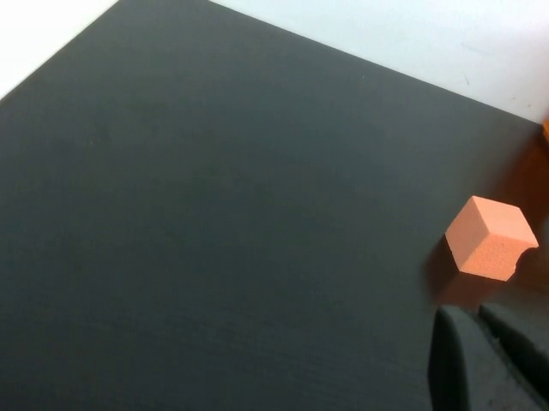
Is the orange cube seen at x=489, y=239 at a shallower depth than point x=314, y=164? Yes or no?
yes

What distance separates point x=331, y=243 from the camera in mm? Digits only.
321

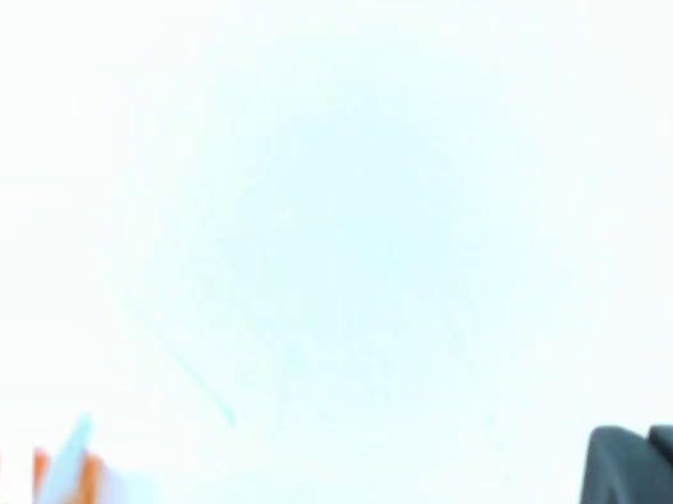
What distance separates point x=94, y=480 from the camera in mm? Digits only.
499

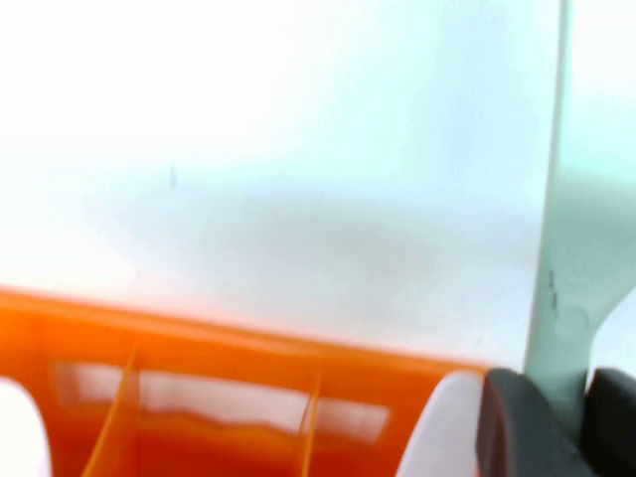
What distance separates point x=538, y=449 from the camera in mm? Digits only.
85

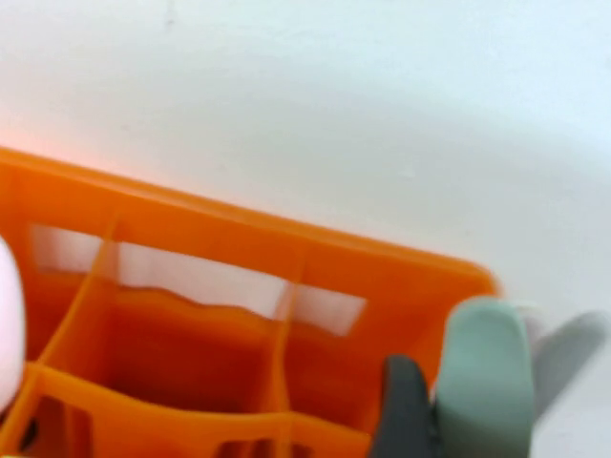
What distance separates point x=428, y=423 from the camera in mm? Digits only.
87

